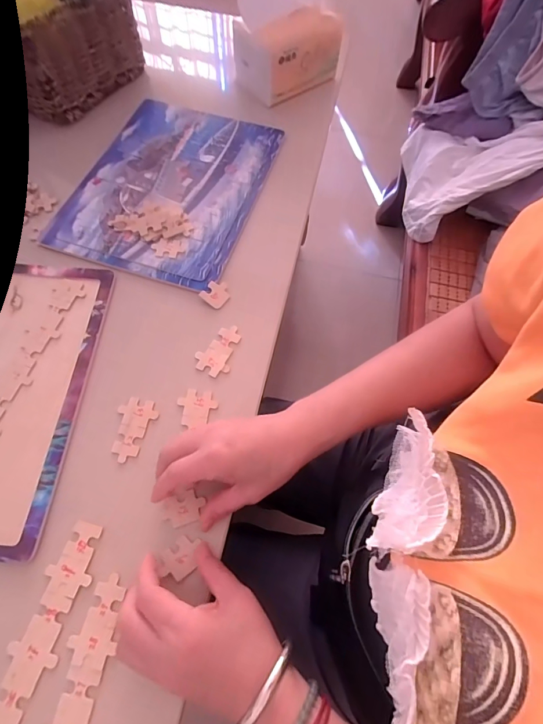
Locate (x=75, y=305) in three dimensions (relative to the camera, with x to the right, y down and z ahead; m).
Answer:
(-0.212, -0.061, 0.418)

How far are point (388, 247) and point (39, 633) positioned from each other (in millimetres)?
1167

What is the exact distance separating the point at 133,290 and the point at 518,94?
74.2 centimetres

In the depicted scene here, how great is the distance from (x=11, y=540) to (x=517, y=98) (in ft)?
3.137

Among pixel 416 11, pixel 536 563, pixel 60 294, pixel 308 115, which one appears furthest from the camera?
pixel 416 11

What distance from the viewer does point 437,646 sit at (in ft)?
0.643

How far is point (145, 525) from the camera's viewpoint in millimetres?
333

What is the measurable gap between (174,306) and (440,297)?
45.8 centimetres

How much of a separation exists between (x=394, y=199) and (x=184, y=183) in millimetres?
832

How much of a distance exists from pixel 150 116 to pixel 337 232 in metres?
0.695

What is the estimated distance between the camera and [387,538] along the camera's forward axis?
0.757 feet

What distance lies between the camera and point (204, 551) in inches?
12.62

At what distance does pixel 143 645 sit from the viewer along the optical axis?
259mm

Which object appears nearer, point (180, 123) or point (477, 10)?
point (180, 123)

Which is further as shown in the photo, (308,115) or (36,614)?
(308,115)

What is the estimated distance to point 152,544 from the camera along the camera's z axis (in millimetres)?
326

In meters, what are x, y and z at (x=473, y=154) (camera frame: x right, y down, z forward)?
(0.386, -0.397, 0.737)

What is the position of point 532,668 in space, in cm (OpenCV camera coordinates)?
(11.1, 13.0, 16.4)

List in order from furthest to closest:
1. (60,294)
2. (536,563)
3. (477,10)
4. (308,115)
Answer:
(477,10) → (308,115) → (60,294) → (536,563)

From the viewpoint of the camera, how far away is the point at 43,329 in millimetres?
403

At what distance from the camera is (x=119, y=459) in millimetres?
355

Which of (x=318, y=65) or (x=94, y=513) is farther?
(x=318, y=65)

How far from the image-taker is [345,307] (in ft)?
4.131
